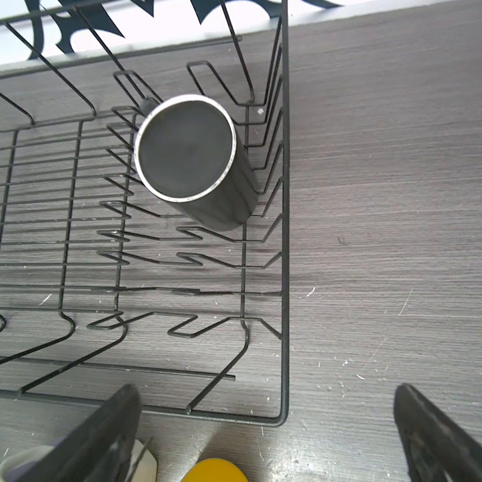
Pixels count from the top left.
the dish rack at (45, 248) distance to camera ... 14.1 inches.
the black mug left or right of hand ... Left.
L/R of the dish rack w.r.t. gripper ... Left.
gripper-frame vertical shift to the black mug ... Up by 1.7 inches.
the black mug depth value ... 8.0 inches.
